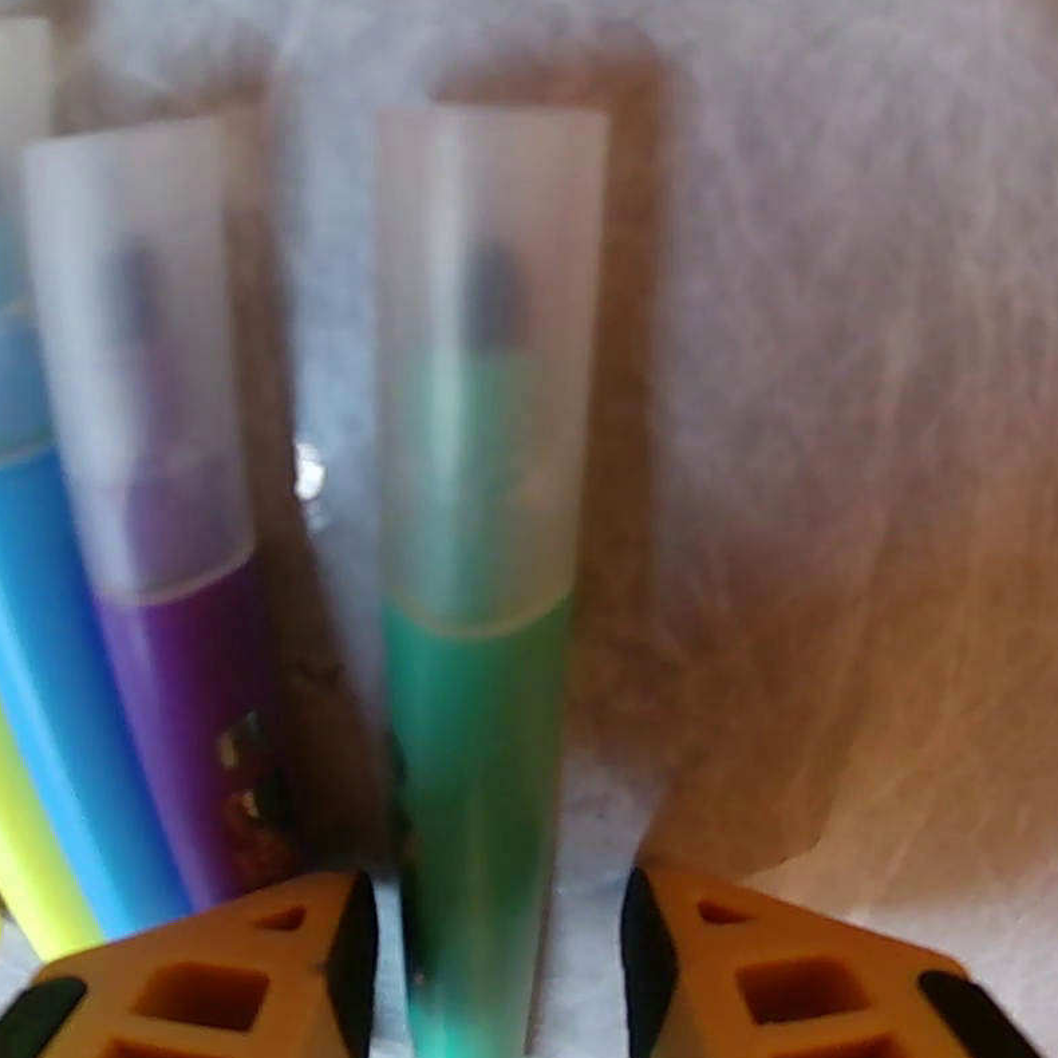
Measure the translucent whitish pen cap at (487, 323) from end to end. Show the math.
Real span ≈ 3.4 cm
Edges: (480, 631), (493, 109)
Apparent span = √((493 - 480)² + (631 - 109)²) = 522 px
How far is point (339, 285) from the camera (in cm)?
7.0
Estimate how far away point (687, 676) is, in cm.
7.9
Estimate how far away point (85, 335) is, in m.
0.062
